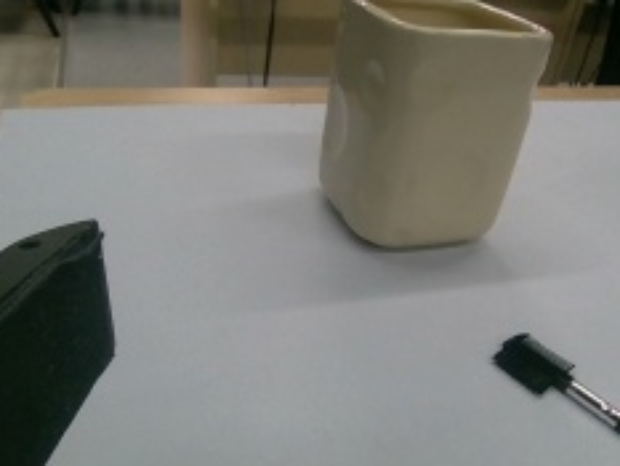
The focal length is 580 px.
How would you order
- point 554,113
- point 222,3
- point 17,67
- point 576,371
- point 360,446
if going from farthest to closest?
point 17,67 → point 222,3 → point 554,113 → point 576,371 → point 360,446

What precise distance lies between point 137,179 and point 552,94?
491 millimetres

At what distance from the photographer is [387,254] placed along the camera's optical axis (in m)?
0.28

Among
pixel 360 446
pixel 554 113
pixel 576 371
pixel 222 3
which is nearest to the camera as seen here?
pixel 360 446

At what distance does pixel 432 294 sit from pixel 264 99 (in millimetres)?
314

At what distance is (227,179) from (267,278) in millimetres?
97

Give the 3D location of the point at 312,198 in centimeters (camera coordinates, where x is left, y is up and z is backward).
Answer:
(-0.2, 1.9, -32.5)

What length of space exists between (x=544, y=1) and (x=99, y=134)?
1.86m

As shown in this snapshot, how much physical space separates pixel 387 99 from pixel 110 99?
308 mm

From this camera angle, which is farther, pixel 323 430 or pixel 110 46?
pixel 110 46

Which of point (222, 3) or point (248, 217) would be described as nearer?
point (248, 217)

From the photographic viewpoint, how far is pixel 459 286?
0.27 meters

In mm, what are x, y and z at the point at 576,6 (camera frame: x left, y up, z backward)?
(-878, 745, -1857)

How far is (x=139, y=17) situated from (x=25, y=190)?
3.55 meters

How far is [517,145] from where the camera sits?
0.874 feet

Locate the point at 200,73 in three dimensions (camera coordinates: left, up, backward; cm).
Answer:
(32.3, 47.7, -174.5)

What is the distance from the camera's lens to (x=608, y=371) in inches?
8.96

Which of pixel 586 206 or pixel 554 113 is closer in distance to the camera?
pixel 586 206

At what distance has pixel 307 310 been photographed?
24.2 cm

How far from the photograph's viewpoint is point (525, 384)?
0.21 metres

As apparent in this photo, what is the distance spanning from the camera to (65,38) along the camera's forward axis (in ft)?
9.88

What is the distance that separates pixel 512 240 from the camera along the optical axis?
1.019ft

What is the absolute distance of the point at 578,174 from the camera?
1.306ft
